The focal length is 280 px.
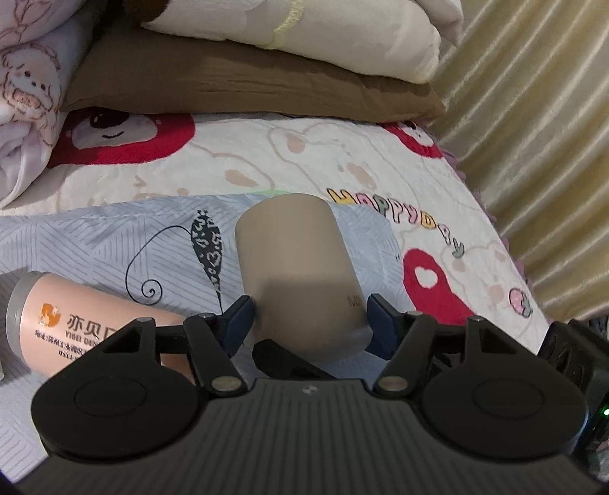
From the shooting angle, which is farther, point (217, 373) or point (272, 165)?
point (272, 165)

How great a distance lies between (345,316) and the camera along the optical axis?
0.141 meters

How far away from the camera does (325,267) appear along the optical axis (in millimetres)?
151

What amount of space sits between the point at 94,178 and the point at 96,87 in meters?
0.104

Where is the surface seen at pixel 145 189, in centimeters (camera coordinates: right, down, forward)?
(-16.0, -4.5, 24.4)

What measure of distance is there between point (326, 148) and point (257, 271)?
0.291m

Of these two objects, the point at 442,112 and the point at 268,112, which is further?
the point at 442,112

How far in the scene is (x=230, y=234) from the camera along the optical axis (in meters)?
0.238

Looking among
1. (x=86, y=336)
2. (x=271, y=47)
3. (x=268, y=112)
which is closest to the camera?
(x=86, y=336)

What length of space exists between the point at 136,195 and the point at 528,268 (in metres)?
0.892

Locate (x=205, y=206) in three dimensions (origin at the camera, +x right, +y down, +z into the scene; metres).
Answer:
(-0.092, -0.026, 0.240)

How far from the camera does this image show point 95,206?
0.201 meters

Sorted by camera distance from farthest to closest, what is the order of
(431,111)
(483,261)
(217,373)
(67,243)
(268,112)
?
1. (431,111)
2. (483,261)
3. (268,112)
4. (67,243)
5. (217,373)

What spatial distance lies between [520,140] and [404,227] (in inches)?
25.17

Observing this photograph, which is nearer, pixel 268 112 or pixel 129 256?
pixel 129 256

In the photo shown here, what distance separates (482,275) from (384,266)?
0.739ft

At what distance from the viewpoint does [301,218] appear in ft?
0.542

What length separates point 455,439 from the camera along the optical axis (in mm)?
40

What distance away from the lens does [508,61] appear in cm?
61.7

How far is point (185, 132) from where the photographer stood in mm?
314

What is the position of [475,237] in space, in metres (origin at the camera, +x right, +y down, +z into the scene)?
(0.311, 0.004, 0.463)

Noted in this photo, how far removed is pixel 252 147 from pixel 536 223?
30.07 inches

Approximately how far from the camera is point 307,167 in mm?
364
